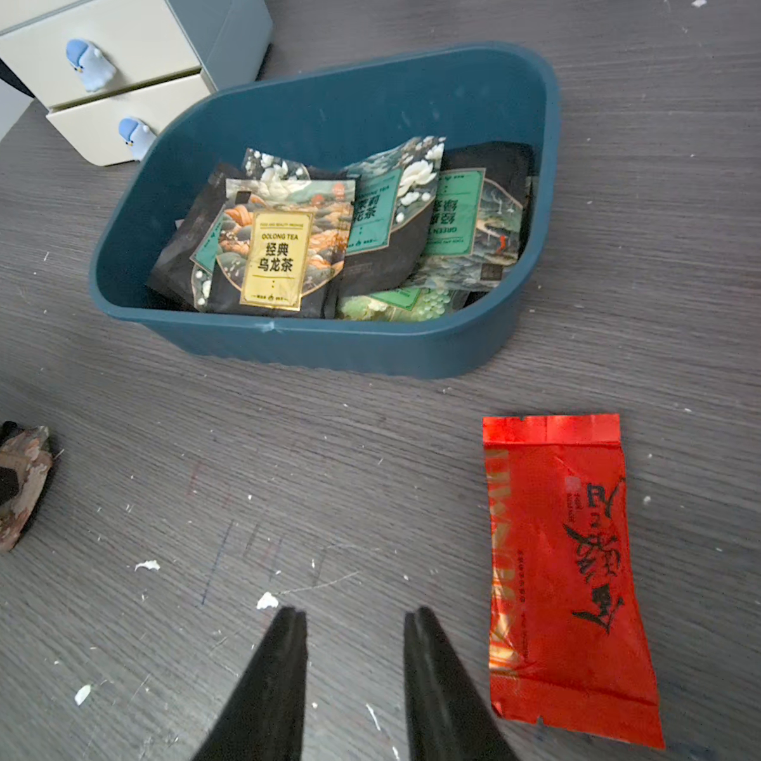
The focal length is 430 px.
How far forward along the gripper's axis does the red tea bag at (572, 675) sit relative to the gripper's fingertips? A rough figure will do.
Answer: 29 mm
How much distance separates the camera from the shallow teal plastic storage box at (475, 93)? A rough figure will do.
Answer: 230 mm
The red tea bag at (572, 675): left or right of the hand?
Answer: Right
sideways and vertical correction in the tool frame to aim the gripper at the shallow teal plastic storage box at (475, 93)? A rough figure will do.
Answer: 58 mm to the right, 116 mm up
